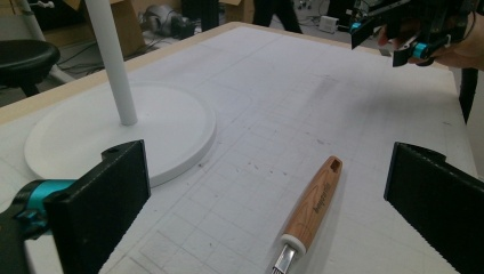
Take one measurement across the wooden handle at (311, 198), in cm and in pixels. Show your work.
True size ≈ 2.4 cm
Opposite edges: (302, 194), (328, 207)
Apparent size = √((328 - 302)² + (207 - 194)²) = 29 px
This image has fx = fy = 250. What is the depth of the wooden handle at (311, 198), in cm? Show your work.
Distance = focal length × true size / apparent size = 250 × 2.4 / 29 = 20.7 cm
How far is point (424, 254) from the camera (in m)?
0.197
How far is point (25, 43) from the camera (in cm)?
106.2
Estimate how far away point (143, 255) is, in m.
0.184
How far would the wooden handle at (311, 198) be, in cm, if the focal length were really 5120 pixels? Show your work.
Distance = focal length × true size / apparent size = 5120 × 2.4 / 29 = 423.7 cm
